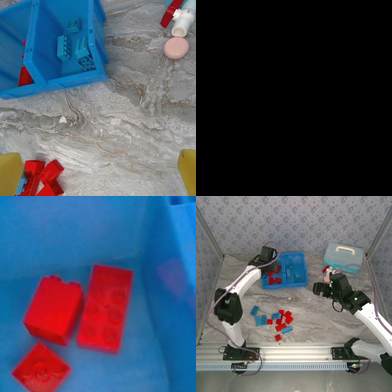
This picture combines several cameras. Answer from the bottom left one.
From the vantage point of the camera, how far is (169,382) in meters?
0.270

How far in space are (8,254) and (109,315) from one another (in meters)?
0.086

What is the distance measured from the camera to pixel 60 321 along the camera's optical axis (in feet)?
0.848

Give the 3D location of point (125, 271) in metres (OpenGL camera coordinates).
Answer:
(0.021, 0.017, -0.285)

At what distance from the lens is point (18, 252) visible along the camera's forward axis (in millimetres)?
268

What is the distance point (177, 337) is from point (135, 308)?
7.1cm

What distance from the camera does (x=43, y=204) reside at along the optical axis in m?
0.225

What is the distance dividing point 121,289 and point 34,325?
71mm

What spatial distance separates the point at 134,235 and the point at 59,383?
121mm

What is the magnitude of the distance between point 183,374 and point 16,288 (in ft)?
0.493

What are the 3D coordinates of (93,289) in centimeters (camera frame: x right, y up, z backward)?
(-0.4, 0.3, -27.9)

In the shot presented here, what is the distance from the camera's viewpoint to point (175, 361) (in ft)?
0.793

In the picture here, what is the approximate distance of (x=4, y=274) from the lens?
29.2 centimetres

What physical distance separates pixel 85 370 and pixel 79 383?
0.038ft

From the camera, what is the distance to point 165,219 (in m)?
0.210

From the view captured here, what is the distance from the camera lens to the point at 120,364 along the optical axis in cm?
27.8

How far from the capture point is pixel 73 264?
0.298 m

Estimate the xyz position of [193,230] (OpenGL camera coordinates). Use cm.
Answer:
(5.0, 3.3, -19.6)
